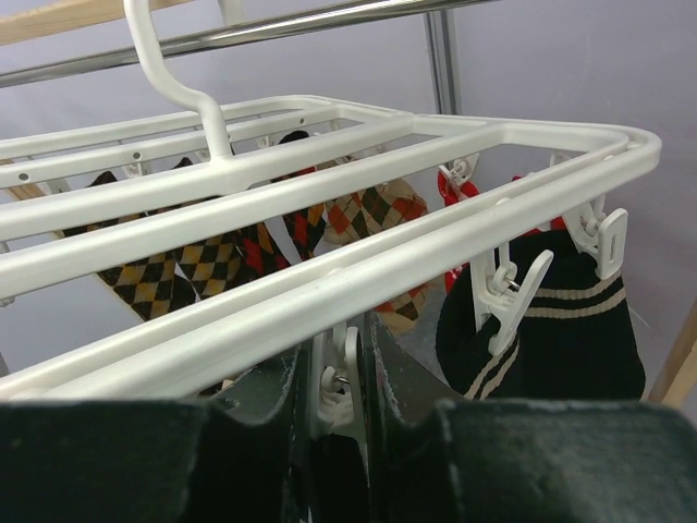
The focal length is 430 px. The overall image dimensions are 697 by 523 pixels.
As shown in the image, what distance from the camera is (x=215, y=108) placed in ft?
0.786

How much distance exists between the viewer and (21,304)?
0.640m

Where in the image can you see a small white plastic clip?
(335, 387)

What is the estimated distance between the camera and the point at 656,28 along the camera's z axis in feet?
1.017

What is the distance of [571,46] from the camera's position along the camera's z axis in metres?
0.391

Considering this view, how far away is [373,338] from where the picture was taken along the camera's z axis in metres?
0.116

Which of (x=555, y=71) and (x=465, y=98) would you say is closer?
(x=555, y=71)

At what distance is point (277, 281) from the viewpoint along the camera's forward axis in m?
0.112

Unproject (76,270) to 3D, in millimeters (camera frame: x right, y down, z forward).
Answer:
(-87, 3, 136)

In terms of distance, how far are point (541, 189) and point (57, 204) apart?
0.697 feet

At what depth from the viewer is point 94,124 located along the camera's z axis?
20.61 inches

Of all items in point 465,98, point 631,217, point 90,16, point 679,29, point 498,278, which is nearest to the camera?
point 498,278

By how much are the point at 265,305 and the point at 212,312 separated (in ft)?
0.043

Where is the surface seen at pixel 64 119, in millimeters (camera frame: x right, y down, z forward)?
(-341, -173, 510)

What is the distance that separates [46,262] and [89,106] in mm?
481

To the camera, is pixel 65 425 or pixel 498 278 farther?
pixel 498 278

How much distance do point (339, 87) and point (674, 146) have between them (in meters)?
0.420

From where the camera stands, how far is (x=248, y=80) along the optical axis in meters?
0.570

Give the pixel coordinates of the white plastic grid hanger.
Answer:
(327,272)
